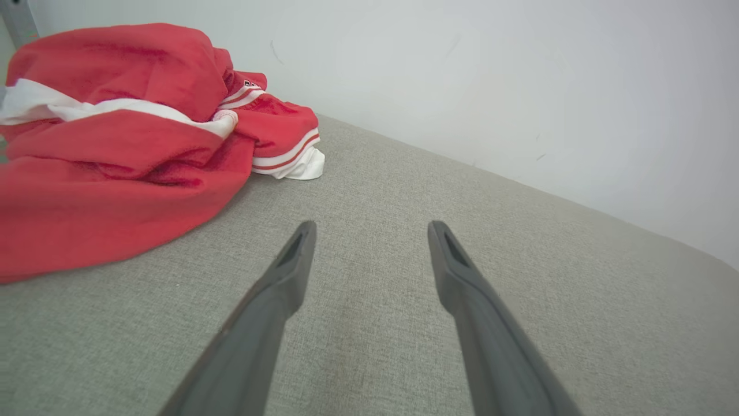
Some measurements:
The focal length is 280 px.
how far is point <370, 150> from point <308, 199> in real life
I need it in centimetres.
Approximately 13 cm.
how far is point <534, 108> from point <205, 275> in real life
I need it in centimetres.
Approximately 57 cm.
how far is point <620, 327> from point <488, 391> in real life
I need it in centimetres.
Approximately 27 cm.
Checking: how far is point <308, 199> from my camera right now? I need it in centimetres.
Approximately 25 cm.
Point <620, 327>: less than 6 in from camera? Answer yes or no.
No.
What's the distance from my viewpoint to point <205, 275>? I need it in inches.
Approximately 7 in.
